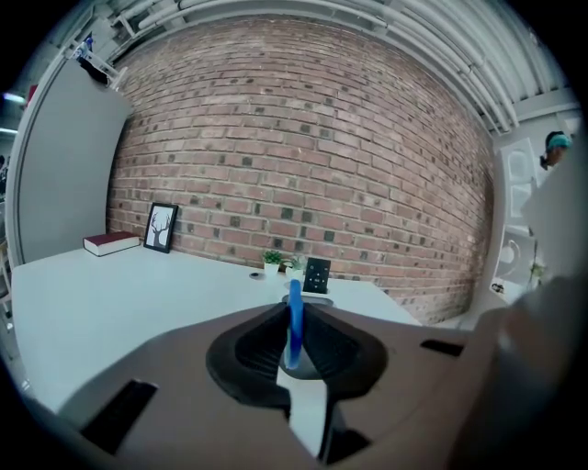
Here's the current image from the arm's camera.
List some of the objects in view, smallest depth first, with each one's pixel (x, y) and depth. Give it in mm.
1. small potted plant: [296, 265]; 466 mm
2. small potted plant: [272, 260]; 485 mm

